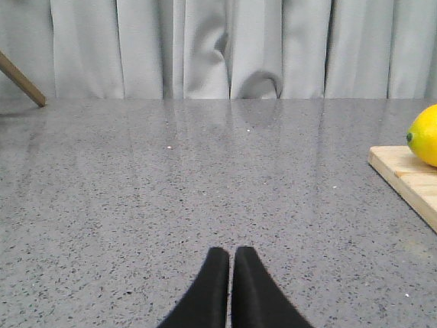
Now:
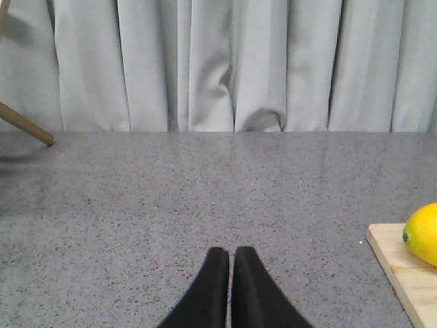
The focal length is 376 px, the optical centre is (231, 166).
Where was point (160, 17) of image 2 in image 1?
out of view
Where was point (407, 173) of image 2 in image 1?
[406, 123]
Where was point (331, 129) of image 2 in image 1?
[327, 96]
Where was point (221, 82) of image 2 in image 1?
[216, 48]
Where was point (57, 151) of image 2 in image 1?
[49, 110]
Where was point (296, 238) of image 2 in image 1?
[294, 163]
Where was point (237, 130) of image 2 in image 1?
[232, 97]
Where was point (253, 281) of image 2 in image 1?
on the gripper
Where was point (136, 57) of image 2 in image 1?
[131, 18]
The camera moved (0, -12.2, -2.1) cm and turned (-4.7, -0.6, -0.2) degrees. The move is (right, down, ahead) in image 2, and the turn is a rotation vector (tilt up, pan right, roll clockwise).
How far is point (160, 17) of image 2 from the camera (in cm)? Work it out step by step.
Same point in image 1: out of view, so can't triangulate
Estimated depth ≈ 65.0 cm
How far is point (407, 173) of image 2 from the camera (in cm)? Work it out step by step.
Same point in image 1: (406, 123)
Lens distortion: small
Corrected for the turn = (406, 123) rotated by (4.7, 0.6, 0.2) degrees = (413, 92)
Disparity in y = 92 − 173 = -81 px
Pixels from centre = 92 − 166 = -74 px
Depth = (focal length × move down − pixels from centre × move ahead) ÷ disparity = (376 × (-12.2) − (-74) × (-2.1)) ÷ (-81) = (-4587.2 − 155.4) ÷ (-81) = -4742.6 ÷ (-81) = 58.6 cm
